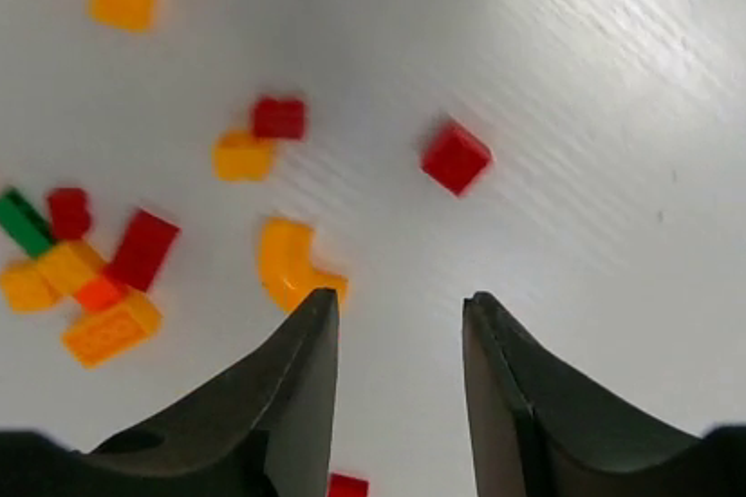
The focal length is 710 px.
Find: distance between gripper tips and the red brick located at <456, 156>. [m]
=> 0.078
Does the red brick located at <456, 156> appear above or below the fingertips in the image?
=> above
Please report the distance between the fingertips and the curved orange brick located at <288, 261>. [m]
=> 0.097
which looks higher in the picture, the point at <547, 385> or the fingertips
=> the fingertips
